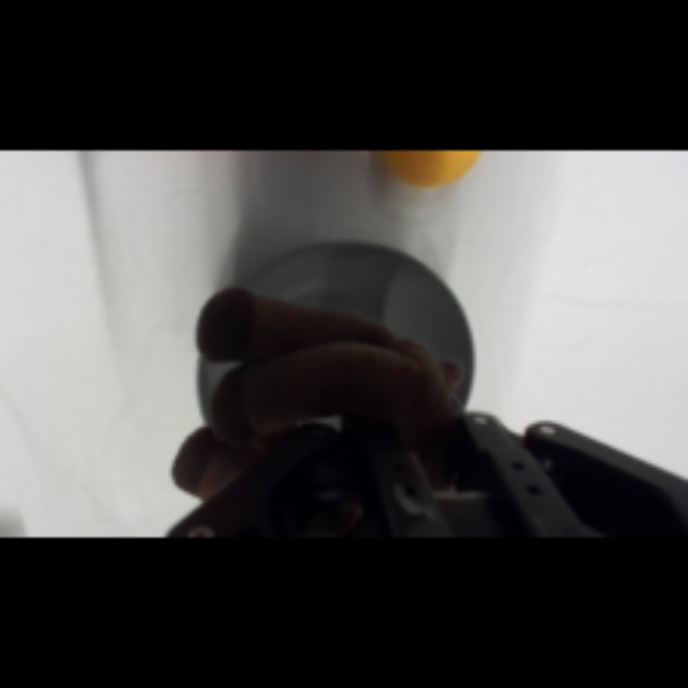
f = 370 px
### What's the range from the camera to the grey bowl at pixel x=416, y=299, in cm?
24

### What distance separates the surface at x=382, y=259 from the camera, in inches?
9

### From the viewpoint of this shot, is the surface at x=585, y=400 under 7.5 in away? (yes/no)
no

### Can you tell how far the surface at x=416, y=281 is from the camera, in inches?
9

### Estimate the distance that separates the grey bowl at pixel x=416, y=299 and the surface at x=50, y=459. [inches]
12

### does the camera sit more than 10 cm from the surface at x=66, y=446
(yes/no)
yes

